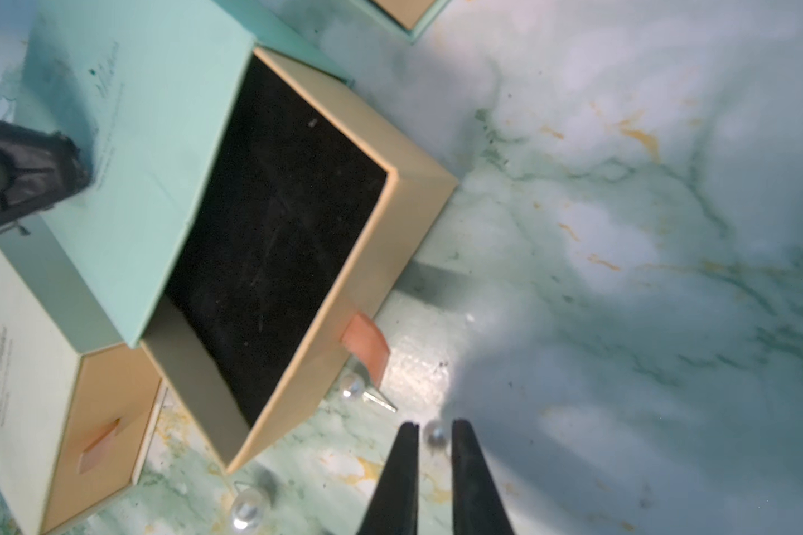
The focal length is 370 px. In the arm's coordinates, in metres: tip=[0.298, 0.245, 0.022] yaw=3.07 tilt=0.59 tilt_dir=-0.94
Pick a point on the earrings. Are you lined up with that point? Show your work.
Earrings: pixel (351, 389)
Where the gripper would land: (439, 424)
Error right in the picture ~ -0.028 m
Error up in the picture ~ 0.006 m
Picture right, in the arm's axes = (cos(yaw), sin(yaw)) = (cos(3.07), sin(3.07)) = (-0.997, 0.072)
Picture up, in the arm's axes = (-sin(yaw), cos(yaw)) = (-0.072, -0.997)
Move = error right * picture right + error up * picture up = -0.028 * (-0.997, 0.072) + 0.006 * (-0.072, -0.997) = (0.027, -0.008) m
Goal = tip + move = (0.298, 0.245) + (0.027, -0.008) = (0.325, 0.237) m
Distance to move = sqrt(0.027**2 + (-0.008)**2) = 0.028 m
Lined up (within 0.02 m)? 0.028 >= 0.02, so no
